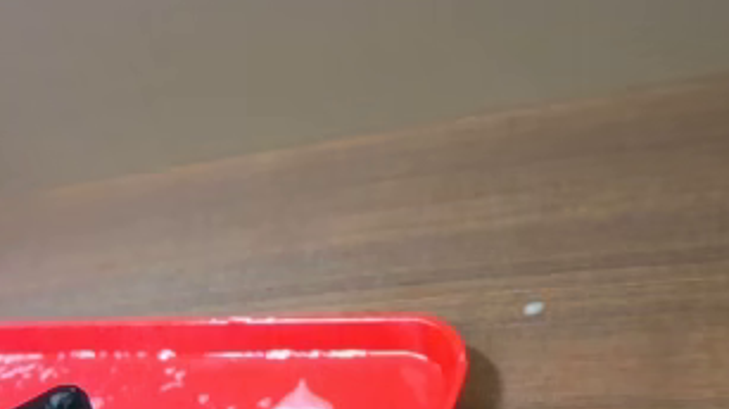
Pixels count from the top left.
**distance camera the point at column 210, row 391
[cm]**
Somewhere near 43.6 cm.

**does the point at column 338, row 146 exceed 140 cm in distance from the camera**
no

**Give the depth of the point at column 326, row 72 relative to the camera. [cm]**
Roughly 65.9 cm from the viewpoint.

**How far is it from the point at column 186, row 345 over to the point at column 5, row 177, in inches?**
It's about 18.4 in.

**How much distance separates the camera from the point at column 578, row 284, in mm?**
Roughly 406 mm.

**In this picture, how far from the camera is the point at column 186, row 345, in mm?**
Somewhere near 476 mm.

